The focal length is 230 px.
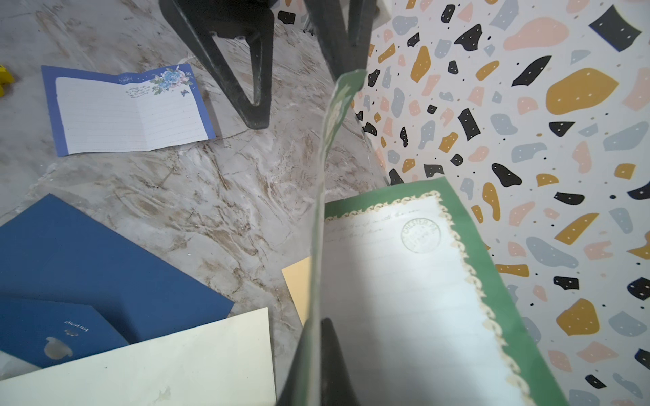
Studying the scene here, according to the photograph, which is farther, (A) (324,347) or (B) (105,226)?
(B) (105,226)

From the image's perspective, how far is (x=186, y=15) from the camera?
0.404 ft

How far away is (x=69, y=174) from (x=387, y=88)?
23.06 inches

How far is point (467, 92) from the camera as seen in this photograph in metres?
0.43

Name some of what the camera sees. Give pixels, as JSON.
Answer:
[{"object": "green-bordered letter paper", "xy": [405, 281]}]

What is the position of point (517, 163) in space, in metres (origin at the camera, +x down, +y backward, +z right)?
(-0.060, -0.388, 0.337)

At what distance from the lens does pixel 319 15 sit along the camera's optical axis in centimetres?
8.4

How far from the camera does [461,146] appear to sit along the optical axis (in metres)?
0.45

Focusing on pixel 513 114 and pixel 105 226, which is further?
pixel 513 114

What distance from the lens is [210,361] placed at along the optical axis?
9.48 inches

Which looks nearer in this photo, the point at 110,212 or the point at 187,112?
the point at 110,212

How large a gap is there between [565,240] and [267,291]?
465mm

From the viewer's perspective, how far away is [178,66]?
0.35 metres

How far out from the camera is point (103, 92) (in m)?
0.31

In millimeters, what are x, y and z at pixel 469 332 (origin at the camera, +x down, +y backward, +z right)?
(48, -89, 58)

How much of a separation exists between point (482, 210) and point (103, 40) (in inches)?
27.06

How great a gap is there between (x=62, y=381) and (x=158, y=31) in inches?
18.50

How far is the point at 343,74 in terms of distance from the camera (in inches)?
3.64
